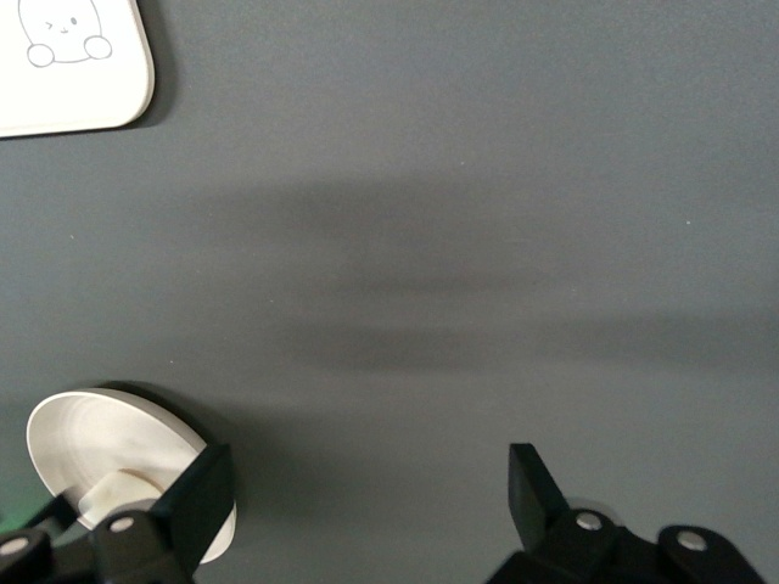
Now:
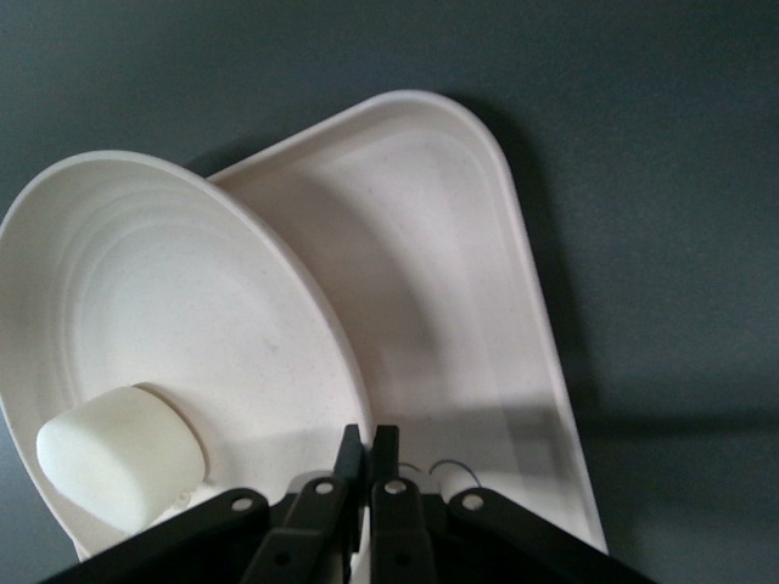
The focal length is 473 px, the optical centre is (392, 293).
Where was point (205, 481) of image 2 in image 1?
out of view
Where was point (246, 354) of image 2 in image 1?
out of view
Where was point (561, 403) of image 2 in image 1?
out of view
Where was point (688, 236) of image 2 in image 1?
out of view
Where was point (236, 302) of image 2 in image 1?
out of view
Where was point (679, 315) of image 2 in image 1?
out of view
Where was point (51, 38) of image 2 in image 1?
out of view
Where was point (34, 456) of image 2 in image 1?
out of view
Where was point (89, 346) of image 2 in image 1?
out of view
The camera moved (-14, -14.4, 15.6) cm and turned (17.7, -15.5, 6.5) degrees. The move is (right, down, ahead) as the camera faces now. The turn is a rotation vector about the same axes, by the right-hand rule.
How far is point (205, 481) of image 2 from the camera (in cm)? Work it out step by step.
Same point in image 1: out of view, so can't triangulate
Depth by eye ~ 20.5 cm
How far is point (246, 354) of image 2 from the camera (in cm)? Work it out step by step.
Same point in image 1: out of view, so can't triangulate
Depth by eye ~ 17.7 cm
